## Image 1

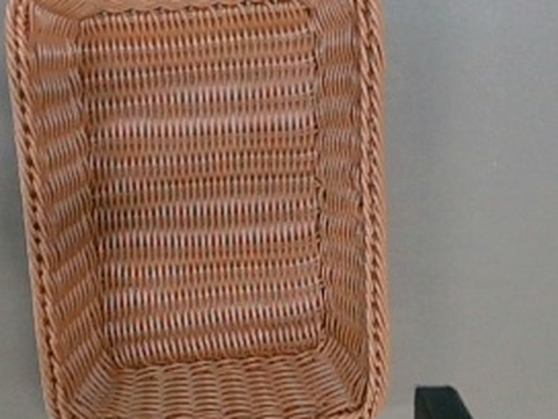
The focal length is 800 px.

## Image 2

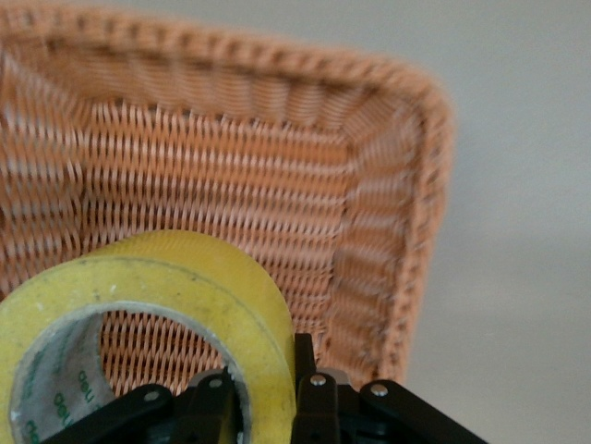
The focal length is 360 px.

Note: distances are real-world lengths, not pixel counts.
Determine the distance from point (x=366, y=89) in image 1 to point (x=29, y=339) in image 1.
Roughly 12.8 inches in a straight line.
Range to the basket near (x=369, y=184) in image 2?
8.5 inches from the camera.
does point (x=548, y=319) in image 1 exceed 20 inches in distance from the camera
Yes
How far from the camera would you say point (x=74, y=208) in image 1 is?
Point (x=74, y=208) in image 1 sits about 22.5 inches away.
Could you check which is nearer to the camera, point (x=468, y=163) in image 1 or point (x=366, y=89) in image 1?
Point (x=366, y=89) in image 1 sits closer.
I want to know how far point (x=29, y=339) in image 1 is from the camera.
Its depth is about 24.5 inches.
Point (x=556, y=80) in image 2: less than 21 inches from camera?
Yes
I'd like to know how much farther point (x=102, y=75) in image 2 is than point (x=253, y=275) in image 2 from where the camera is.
About 2.5 inches further away.
